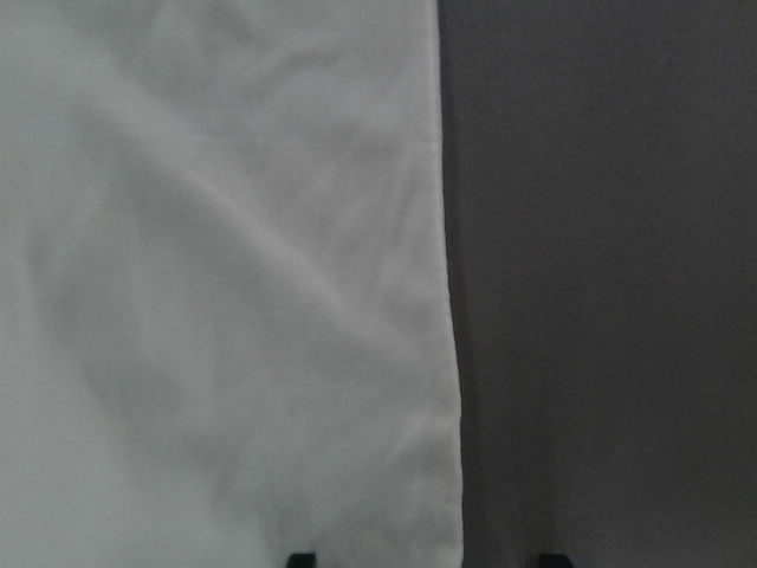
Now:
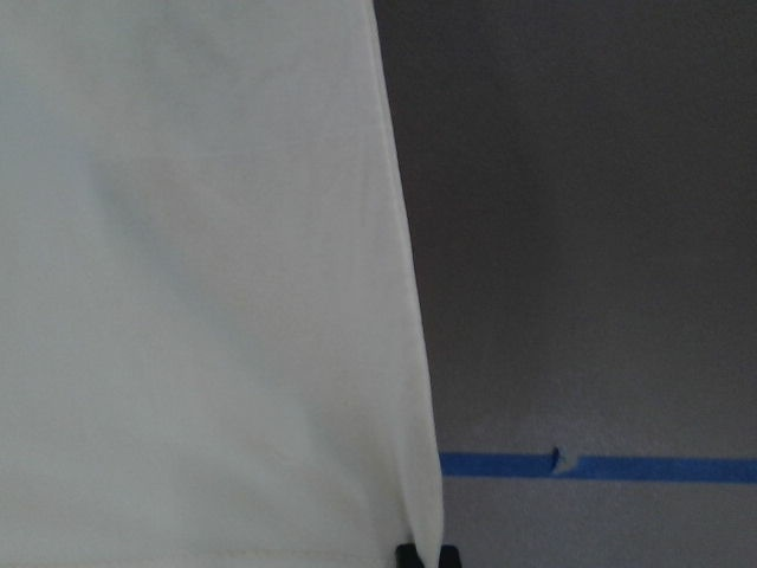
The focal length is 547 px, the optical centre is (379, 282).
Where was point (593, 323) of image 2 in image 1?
out of view
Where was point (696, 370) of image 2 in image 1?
out of view
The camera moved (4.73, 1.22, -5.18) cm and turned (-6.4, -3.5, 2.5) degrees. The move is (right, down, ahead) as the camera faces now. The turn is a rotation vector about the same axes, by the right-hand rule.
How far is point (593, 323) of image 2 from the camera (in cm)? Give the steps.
Match in image 1: out of view, so can't triangulate
Depth by eye ~ 19.3 cm
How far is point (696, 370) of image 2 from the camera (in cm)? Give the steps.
Match in image 1: out of view, so can't triangulate
Depth by eye ~ 19.6 cm
